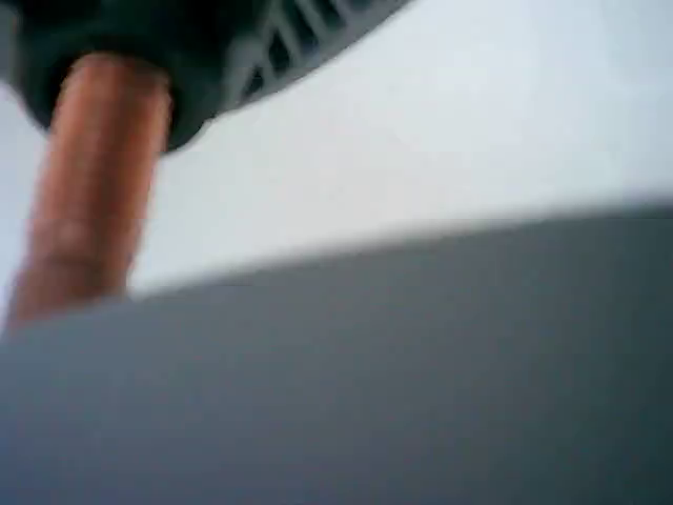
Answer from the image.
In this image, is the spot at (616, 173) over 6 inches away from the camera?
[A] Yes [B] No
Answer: A
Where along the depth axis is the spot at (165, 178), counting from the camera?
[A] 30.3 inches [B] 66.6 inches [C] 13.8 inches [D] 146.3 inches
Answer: C
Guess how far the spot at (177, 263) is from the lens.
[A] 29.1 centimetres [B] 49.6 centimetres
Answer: A
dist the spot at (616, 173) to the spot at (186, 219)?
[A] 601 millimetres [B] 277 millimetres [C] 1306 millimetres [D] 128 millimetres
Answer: B
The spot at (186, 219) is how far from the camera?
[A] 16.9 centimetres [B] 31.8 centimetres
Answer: B
